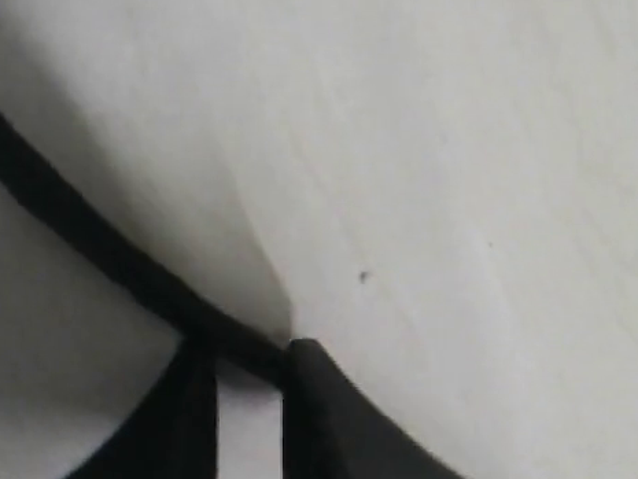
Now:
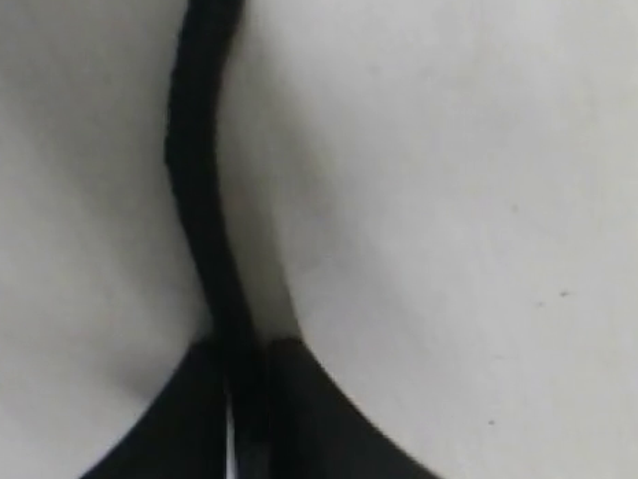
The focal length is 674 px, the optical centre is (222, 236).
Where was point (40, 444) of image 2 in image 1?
out of view
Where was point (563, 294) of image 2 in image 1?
out of view
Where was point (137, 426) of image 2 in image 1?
on the gripper
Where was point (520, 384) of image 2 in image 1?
out of view
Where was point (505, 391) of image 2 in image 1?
out of view
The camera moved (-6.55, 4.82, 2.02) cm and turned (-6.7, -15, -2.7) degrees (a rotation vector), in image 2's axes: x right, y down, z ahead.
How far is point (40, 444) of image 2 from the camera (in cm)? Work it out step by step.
In image 1: out of view, so can't triangulate
Estimated depth: about 12.6 cm
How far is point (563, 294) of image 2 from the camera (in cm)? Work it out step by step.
In image 1: out of view, so can't triangulate
Estimated depth: about 12.0 cm
